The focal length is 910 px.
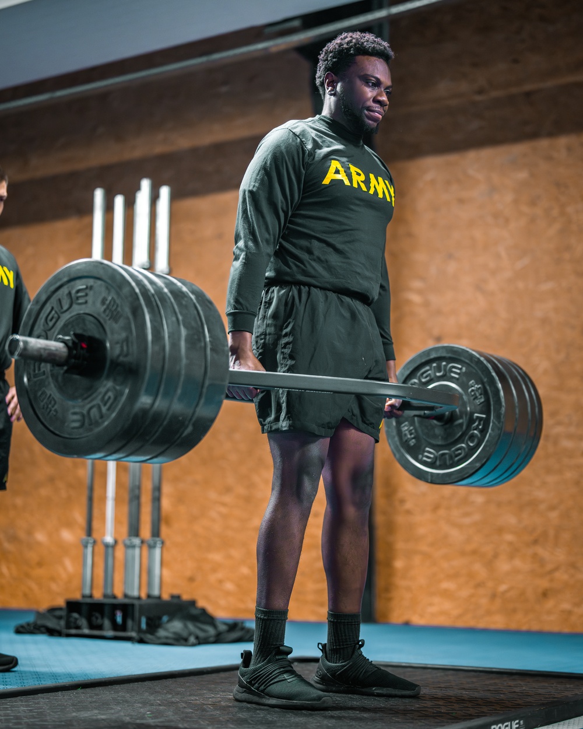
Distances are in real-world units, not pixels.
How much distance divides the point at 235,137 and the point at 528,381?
278cm

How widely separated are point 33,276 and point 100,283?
3.89 meters

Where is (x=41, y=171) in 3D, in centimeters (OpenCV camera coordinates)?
(-150, -115, 545)

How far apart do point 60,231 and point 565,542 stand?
326cm

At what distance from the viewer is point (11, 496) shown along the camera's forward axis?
518 cm

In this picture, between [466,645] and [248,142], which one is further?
[248,142]

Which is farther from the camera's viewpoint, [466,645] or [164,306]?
[466,645]

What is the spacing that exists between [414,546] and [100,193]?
2.12 meters

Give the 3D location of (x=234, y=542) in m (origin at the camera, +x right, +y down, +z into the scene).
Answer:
(-0.29, 0.89, 4.57)

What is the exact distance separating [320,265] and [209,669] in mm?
1180

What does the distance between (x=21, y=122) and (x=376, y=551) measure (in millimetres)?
3402

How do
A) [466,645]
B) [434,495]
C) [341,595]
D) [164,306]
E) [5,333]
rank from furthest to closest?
[434,495]
[466,645]
[5,333]
[341,595]
[164,306]

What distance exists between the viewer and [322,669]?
2154mm

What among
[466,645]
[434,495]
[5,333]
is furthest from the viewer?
[434,495]

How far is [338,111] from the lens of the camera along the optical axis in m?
2.21

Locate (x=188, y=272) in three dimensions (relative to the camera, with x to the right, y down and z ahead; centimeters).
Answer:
(-55, -49, 488)

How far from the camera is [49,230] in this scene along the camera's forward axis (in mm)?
5332

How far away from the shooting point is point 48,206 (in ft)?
17.6

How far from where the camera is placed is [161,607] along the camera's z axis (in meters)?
3.70

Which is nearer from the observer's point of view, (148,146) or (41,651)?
(41,651)

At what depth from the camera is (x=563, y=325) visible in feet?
13.1

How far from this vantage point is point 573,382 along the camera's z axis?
3939 millimetres

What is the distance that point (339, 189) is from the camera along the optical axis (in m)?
2.12
